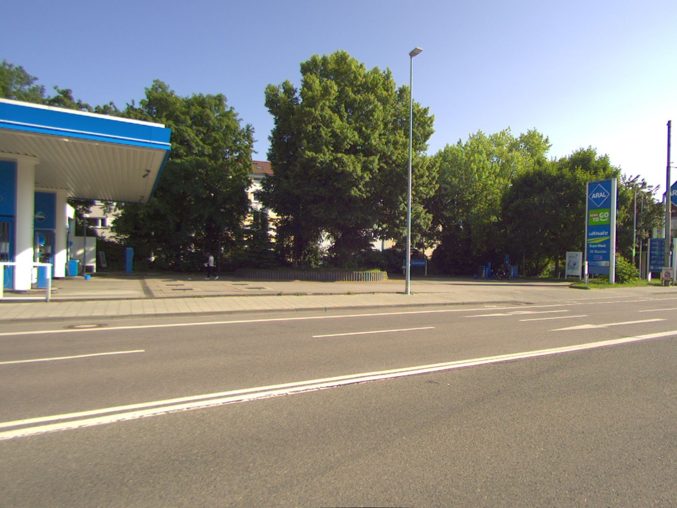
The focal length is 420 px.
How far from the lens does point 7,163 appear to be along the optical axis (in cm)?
1539

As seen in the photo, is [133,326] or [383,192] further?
[383,192]

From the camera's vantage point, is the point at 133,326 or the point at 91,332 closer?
the point at 91,332

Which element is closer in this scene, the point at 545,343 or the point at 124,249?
the point at 545,343

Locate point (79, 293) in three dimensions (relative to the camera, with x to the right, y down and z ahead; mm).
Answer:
(-8550, 1244, 14469)

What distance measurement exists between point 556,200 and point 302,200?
69.8 ft

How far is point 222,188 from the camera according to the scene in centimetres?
3555

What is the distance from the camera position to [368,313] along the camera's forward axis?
458 inches

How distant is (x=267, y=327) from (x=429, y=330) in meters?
3.39

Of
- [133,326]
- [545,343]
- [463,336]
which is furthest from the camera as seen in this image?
[133,326]

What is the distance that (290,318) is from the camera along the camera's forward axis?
10121mm

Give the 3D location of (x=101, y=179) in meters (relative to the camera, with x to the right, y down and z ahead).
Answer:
(-11.90, -3.60, 21.99)

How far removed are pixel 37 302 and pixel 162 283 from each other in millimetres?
7995

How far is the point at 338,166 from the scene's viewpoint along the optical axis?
26139mm

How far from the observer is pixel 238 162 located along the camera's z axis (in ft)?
133

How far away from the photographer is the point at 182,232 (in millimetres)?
35000

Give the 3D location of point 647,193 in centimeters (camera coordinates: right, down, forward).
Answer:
(2737, -513, 3503)

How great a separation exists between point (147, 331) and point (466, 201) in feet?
127

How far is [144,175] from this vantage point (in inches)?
785

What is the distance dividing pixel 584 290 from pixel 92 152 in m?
23.1

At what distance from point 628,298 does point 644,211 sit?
72.2 ft

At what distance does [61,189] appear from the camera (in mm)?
23731

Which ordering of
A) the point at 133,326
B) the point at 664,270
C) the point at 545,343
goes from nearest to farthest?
the point at 545,343 → the point at 133,326 → the point at 664,270
